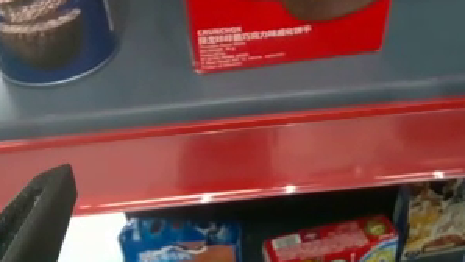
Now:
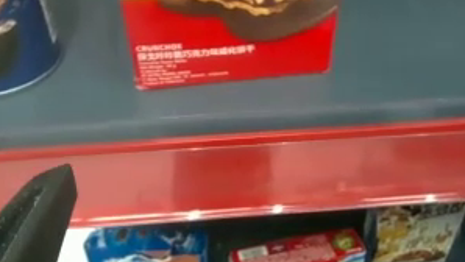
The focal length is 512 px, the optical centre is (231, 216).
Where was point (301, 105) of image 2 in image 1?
[359, 82]
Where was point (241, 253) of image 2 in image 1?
[274, 242]
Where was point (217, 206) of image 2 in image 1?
[278, 184]
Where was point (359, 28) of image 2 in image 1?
[407, 8]
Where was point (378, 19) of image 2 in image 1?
out of view
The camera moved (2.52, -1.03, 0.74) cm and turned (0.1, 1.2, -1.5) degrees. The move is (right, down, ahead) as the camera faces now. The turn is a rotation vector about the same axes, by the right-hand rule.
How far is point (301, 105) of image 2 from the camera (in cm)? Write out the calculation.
In image 1: (359, 82)
Lens distortion: small
Without the rotation = (359, 82) rotated by (-0.1, -1.2, 1.5) degrees = (351, 87)
Disparity in x = 351 - 301 = 50 px
Pixels from centre = 351 - 231 = 120 px
Depth = (focal length * move right - pixels from centre * move ahead) / disparity = (512 * 2.52 - 120 * 0.74) / 50 = (1290.24 - 88.8) / 50 = 1201.44 / 50 = 24.0 cm
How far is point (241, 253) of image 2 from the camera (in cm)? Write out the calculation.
In image 1: (274, 242)
Lens distortion: small
Without the rotation = (274, 242) rotated by (-0.1, -1.2, 1.5) degrees = (263, 244)
Disparity in x = 263 - 241 = 22 px
Pixels from centre = 263 - 231 = 32 px
Depth = (focal length * move right - pixels from centre * move ahead) / disparity = (512 * 2.52 - 32 * 0.74) / 22 = (1290.24 - 23.68) / 22 = 1266.56 / 22 = 57.6 cm
